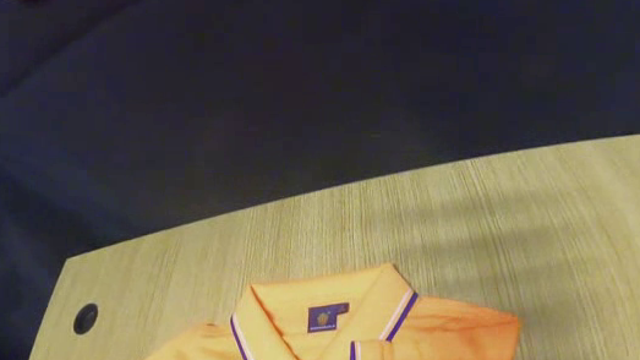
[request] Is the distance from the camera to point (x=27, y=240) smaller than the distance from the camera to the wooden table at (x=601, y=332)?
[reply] No
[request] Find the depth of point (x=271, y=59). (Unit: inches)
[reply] 12.0 in
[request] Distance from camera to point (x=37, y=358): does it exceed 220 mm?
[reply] Yes
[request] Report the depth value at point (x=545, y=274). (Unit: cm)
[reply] 28.4 cm
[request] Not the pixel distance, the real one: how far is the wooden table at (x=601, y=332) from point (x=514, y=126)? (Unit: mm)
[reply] 229 mm
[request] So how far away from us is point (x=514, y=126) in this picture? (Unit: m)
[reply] 0.359 m
